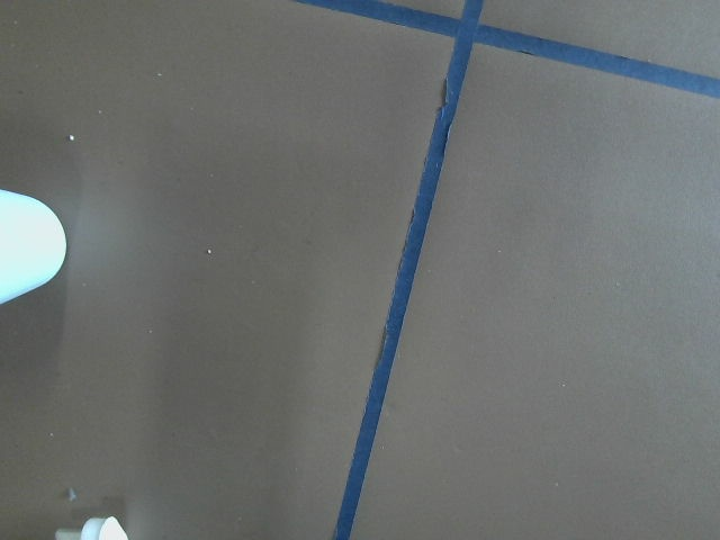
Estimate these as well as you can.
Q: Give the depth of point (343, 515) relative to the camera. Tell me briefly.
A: It's about 331 millimeters away.
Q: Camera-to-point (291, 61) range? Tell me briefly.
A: Depth: 301 millimeters.
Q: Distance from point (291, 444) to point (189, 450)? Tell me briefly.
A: That's roughly 65 millimeters.
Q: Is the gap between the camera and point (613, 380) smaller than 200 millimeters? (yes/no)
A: no
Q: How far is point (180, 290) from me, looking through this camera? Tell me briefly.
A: 318 millimeters from the camera.
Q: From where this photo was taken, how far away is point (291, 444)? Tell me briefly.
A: Approximately 327 millimeters.
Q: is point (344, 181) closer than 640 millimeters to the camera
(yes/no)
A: yes
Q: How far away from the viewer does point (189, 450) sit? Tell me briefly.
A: Roughly 330 millimeters from the viewpoint.
